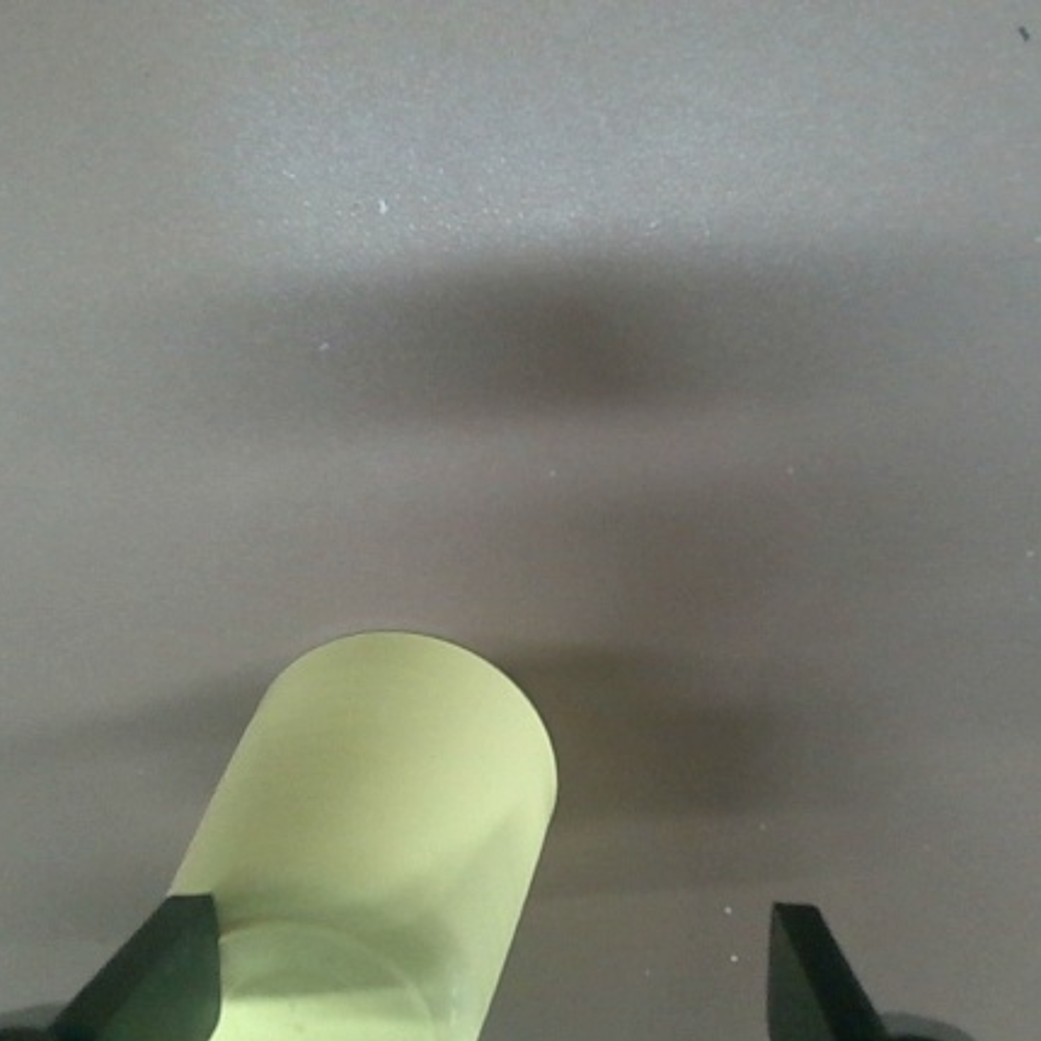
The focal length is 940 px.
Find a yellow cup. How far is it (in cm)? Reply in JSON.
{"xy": [369, 841], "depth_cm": 15.4}
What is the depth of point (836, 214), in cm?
18.6
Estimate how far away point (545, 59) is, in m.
0.178
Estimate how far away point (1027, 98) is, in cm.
17.8
